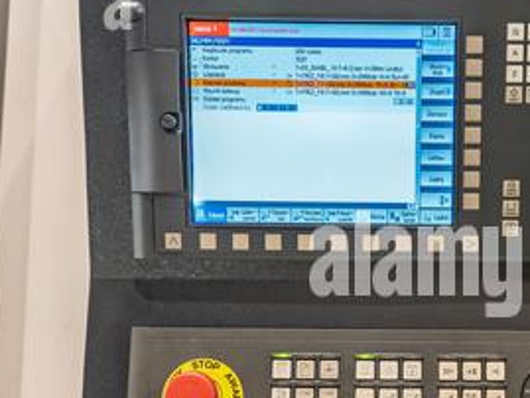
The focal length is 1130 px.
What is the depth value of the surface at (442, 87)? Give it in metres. Around 0.89 m.
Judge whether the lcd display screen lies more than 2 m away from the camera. No.
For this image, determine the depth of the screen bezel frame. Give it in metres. Around 0.88 m.
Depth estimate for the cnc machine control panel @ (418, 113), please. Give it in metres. Around 0.89 m.
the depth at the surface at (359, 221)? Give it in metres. Around 0.90 m.
